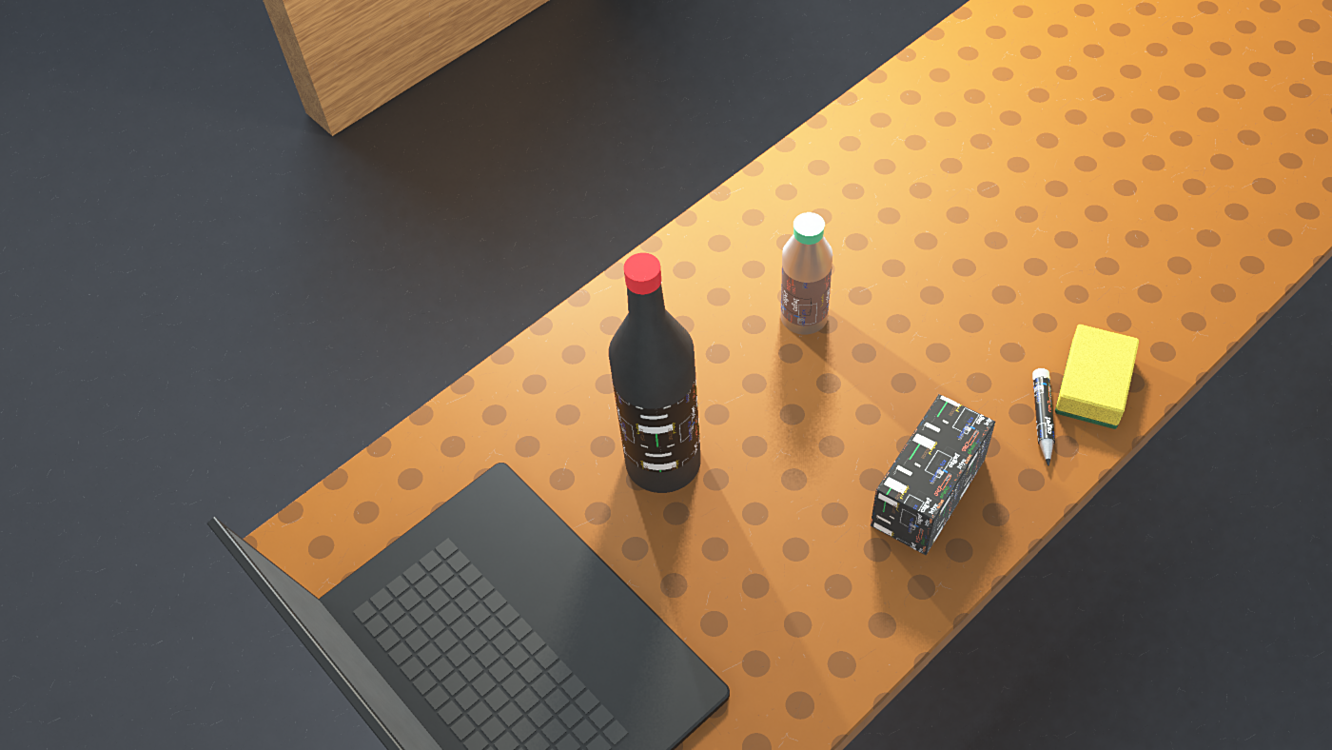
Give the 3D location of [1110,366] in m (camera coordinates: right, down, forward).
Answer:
(0.443, -0.008, 1.286)

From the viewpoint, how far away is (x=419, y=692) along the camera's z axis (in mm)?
1152

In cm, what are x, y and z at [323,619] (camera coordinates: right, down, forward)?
(-29.6, 21.1, 111.3)

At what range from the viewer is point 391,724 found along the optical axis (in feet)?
3.166

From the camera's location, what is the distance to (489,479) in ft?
4.185

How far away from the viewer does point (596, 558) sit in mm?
1219

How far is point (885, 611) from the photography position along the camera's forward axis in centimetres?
118.5

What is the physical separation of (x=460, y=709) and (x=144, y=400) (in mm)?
1354

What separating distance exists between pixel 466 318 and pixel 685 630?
124.0 cm

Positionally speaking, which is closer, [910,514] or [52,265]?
[910,514]

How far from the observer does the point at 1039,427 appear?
1.274 metres

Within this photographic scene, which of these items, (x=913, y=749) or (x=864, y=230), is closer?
(x=864, y=230)

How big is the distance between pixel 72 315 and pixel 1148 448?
1.908 metres

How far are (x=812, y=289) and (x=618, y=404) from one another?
26.1cm

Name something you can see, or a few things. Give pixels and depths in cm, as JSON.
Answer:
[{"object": "laptop", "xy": [495, 635], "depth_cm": 117.9}, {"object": "marker", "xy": [1044, 412], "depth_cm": 128.0}]

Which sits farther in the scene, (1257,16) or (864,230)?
(1257,16)

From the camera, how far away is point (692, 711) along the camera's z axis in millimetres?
1128

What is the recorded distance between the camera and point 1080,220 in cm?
144.1
